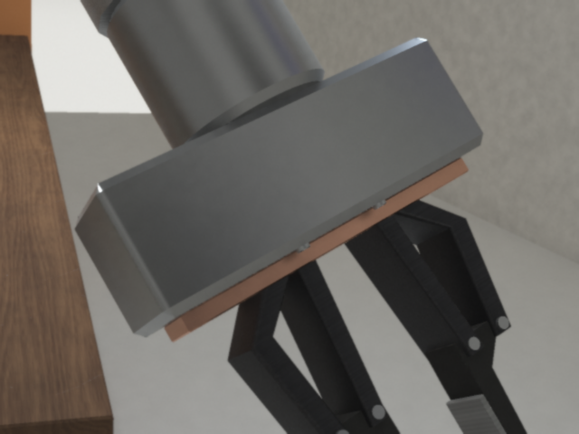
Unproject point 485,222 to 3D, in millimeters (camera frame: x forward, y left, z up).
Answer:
(4223, -925, -28)

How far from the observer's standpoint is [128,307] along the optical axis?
0.939 feet

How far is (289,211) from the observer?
11.24 inches

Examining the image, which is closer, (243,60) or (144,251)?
(144,251)

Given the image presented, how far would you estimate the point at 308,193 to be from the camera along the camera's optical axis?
0.290 meters

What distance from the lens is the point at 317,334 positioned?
0.962 ft

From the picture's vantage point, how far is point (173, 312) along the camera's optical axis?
263 millimetres

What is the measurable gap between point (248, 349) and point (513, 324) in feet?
9.958

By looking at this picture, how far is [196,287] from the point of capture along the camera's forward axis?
0.266 m

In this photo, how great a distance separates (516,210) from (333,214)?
3924 mm

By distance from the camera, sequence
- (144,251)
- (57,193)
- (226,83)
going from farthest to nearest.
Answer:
1. (57,193)
2. (226,83)
3. (144,251)

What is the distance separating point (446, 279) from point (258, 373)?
0.280ft

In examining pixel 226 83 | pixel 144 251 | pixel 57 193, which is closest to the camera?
pixel 144 251

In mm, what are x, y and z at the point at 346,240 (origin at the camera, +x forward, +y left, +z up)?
(303, -19, -8)

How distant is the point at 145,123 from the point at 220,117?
5263 millimetres

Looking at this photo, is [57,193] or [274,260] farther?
[57,193]

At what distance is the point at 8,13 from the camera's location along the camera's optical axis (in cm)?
240.4

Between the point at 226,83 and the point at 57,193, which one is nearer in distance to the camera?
the point at 226,83

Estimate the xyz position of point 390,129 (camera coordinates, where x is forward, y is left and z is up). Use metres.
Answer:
(0.310, -0.035, 0.030)

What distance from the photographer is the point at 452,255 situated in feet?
1.053

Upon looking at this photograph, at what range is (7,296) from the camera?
91.5 cm

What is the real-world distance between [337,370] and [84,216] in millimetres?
95

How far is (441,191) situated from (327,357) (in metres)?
4.268
